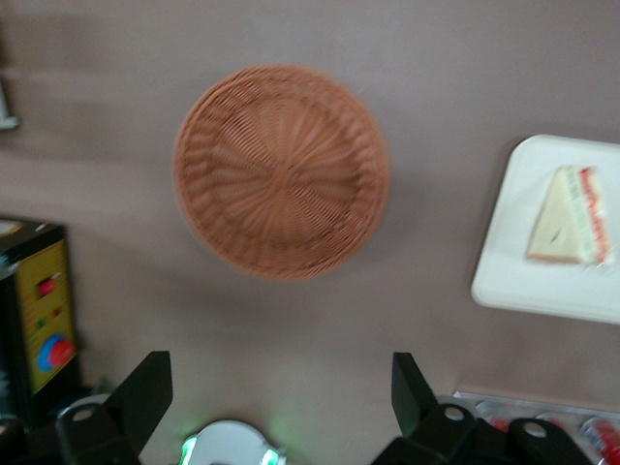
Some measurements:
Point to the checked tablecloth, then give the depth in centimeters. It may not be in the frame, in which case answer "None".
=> None
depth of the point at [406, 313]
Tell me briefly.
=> Around 62.9cm.
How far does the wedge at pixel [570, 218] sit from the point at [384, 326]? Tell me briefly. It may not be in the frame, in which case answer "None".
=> Best guess: 32.9cm.
